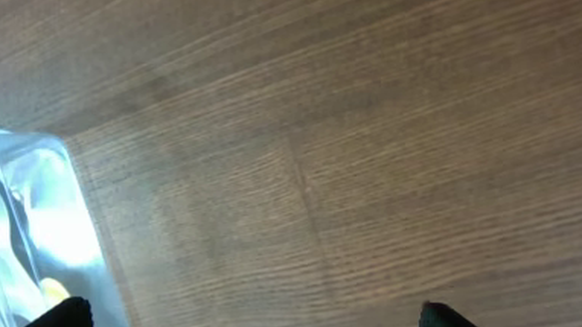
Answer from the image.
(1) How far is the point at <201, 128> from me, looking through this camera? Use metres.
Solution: Its depth is about 0.288 meters.
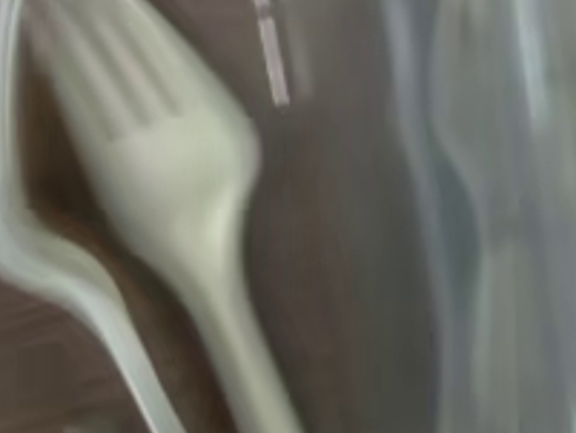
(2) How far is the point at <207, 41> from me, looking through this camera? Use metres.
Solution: Its depth is about 0.193 meters.
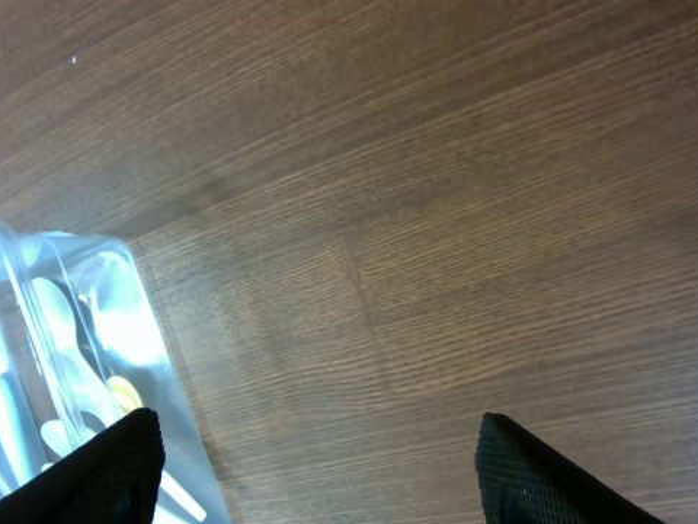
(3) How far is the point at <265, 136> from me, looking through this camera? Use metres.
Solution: Its depth is about 0.278 meters.
